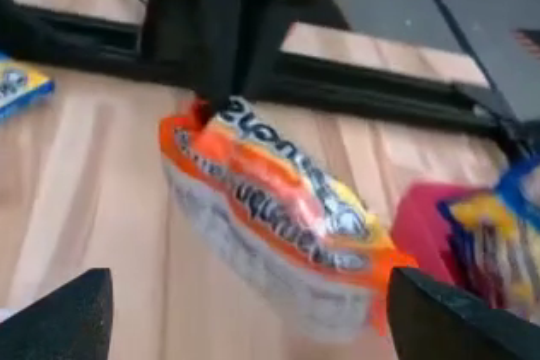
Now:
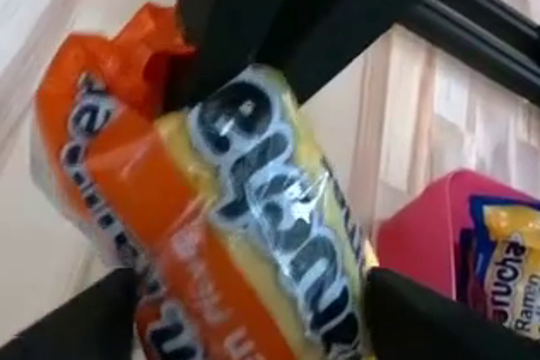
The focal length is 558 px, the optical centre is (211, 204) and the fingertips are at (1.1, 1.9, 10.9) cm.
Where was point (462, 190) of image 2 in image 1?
[425, 200]
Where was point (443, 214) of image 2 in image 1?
[420, 225]
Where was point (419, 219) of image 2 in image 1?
[403, 230]
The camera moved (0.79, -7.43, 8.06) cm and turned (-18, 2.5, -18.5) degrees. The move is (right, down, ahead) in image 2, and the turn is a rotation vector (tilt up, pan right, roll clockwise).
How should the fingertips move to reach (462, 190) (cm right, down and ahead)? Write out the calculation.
Match in image 1: (425, 200)
Lens distortion: small
With the camera's turn undone = (425, 200) rotated by (18, -2.5, 18.5) degrees = (423, 91)
Parallax in y = 91 - 190 = -99 px
Pixels from centre = 91 - 204 = -113 px
Depth = (focal length * move down - pixels from centre * move ahead) / parallax = (558 * (-7.43) - (-113) * 8.06) / (-99) = (-4145.94 - (-910.78)) / (-99) = -3235.16 / (-99) = 32.7 cm
Right of the camera = (x - centre x) * depth / focal length = (462 - 211) * 32.7 / 558 = 14.7 cm
Down from the camera = (y - centre y) * depth / focal length = (190 - 204) * 32.7 / 558 = -0.8 cm
Offset = (right, down, depth) - fingertips = (14.7, -0.8, 32.7) - (1.1, 1.9, 10.9) = (13.6, -2.7, 21.8) cm
Between the fingers? no
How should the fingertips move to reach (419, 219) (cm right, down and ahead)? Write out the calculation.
Match in image 1: (403, 230)
Lens distortion: small
With the camera's turn undone = (403, 230) rotated by (18, -2.5, 18.5) degrees = (390, 112)
Parallax in y = 112 - 219 = -107 px
Pixels from centre = 112 - 204 = -92 px
Depth = (focal length * move down - pixels from centre * move ahead) / parallax = (558 * (-7.43) - (-92) * 8.06) / (-107) = (-4145.94 - (-741.52)) / (-107) = -3404.42 / (-107) = 31.8 cm
Right of the camera = (x - centre x) * depth / focal length = (419 - 211) * 31.8 / 558 = 11.9 cm
Down from the camera = (y - centre y) * depth / focal length = (219 - 204) * 31.8 / 558 = 0.9 cm
Offset = (right, down, depth) - fingertips = (11.9, 0.9, 31.8) - (1.1, 1.9, 10.9) = (10.8, -1.0, 20.9) cm
Between the fingers? no
